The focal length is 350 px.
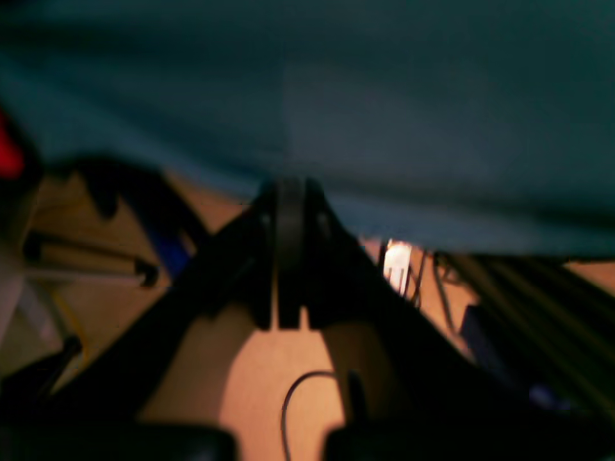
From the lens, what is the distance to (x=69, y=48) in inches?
5.74

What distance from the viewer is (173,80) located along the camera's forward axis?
5.88 inches

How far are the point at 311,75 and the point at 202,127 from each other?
0.173 ft

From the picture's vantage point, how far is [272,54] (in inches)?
5.63

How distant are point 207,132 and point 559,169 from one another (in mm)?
149

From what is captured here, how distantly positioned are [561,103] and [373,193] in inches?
3.10

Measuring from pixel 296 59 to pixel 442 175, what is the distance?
79 millimetres

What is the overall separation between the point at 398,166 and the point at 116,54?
13.1 centimetres

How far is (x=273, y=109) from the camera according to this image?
15.1 cm

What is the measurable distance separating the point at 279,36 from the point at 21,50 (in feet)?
0.381

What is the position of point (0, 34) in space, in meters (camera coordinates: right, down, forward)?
(-0.136, -0.087, 0.146)

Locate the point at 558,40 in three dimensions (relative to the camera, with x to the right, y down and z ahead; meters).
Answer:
(0.092, -0.070, 0.132)

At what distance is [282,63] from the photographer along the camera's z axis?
144mm

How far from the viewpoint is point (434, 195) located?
15.8cm

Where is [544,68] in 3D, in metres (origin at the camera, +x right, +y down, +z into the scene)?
(0.090, -0.062, 0.136)

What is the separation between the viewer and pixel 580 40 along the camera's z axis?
0.131 meters

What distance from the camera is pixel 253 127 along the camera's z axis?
154 millimetres

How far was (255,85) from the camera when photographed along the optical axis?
0.486 ft
